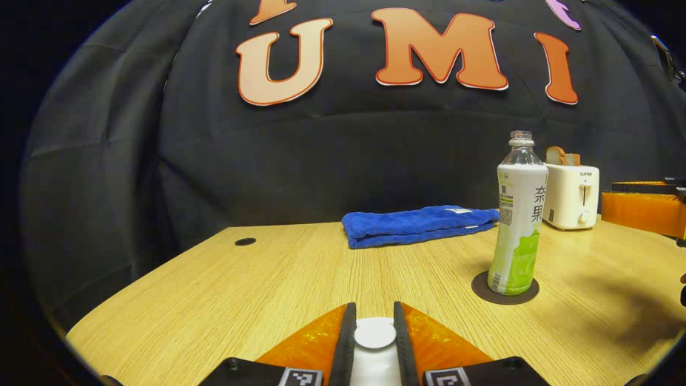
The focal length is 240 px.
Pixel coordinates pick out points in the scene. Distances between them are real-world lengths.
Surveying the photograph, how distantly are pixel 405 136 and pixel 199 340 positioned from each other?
64.1cm

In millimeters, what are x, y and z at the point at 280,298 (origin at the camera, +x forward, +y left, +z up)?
(311, 96, -174)

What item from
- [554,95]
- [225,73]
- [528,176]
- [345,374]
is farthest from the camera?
[225,73]

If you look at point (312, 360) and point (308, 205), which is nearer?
point (312, 360)

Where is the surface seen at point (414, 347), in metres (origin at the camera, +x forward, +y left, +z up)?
(0.084, -0.031, -0.081)

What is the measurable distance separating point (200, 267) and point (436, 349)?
494 millimetres

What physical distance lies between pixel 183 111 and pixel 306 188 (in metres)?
0.572

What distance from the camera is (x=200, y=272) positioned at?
15.38 inches

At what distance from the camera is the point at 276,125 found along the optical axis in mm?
648

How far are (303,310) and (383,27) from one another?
0.801m

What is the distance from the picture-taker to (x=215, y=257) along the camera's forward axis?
474 millimetres

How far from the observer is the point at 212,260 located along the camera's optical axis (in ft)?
1.494

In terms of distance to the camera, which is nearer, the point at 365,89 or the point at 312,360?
the point at 312,360

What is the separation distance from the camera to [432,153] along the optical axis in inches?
23.20

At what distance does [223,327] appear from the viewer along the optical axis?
8.95 inches

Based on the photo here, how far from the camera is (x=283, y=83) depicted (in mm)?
626

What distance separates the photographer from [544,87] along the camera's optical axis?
45.3 cm

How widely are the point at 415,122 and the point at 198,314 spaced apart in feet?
2.150

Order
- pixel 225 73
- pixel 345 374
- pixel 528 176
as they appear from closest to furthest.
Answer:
pixel 345 374, pixel 528 176, pixel 225 73

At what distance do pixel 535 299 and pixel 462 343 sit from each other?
0.235 m

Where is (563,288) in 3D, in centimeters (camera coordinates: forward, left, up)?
(19.2, -30.1, -14.8)

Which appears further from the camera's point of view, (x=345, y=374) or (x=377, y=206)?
(x=377, y=206)

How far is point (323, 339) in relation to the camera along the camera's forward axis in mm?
95
